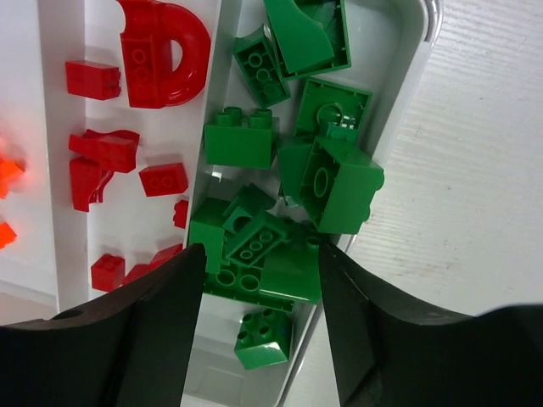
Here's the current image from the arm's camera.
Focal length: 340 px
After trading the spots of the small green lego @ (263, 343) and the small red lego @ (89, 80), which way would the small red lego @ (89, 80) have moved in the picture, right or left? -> right
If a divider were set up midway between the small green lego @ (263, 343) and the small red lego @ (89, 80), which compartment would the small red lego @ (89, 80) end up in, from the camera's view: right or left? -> left
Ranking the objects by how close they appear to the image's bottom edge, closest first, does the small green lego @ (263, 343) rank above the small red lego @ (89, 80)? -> yes
